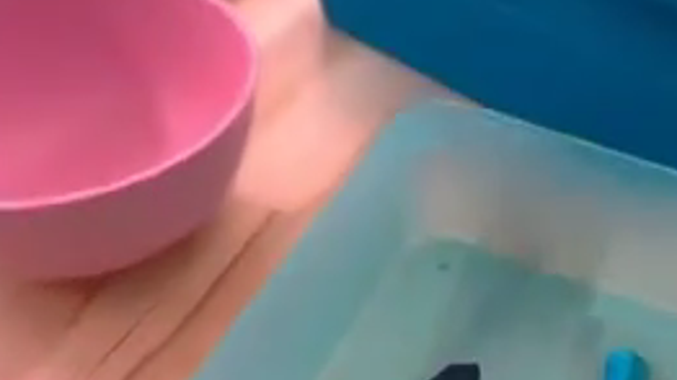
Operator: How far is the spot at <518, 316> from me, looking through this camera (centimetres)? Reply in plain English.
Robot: The camera sees the spot at <518, 316> at a depth of 33.3 cm.
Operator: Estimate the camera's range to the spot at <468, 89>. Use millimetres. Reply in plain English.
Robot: The z-distance from the camera to the spot at <468, 89> is 436 mm.
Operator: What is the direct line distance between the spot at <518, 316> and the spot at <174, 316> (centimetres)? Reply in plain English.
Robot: The segment joining the spot at <518, 316> and the spot at <174, 316> has a length of 13.5 cm.
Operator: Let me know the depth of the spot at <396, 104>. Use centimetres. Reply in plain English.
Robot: The range from the camera to the spot at <396, 104> is 44.0 cm.
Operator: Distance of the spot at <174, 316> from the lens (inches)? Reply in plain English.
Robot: From the lens, the spot at <174, 316> is about 13.5 in away.
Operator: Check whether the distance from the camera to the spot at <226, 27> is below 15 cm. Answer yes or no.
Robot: no
